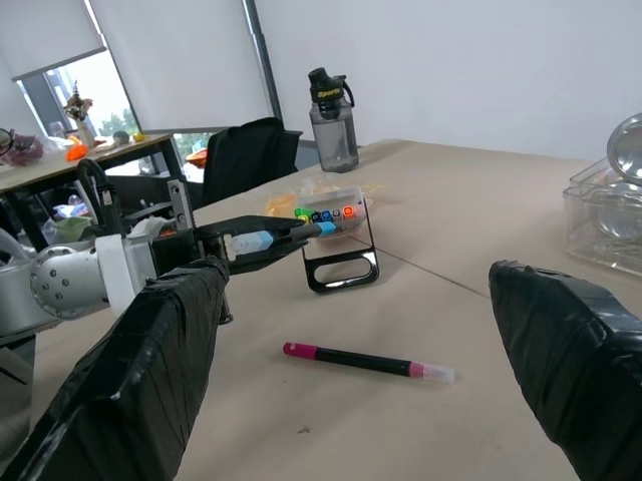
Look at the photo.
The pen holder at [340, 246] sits 0.46 m from the camera.
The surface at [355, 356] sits 0.31 m from the camera.
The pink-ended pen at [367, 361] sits 0.31 m from the camera.
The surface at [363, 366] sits 0.31 m from the camera.
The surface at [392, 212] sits 0.55 m from the camera.
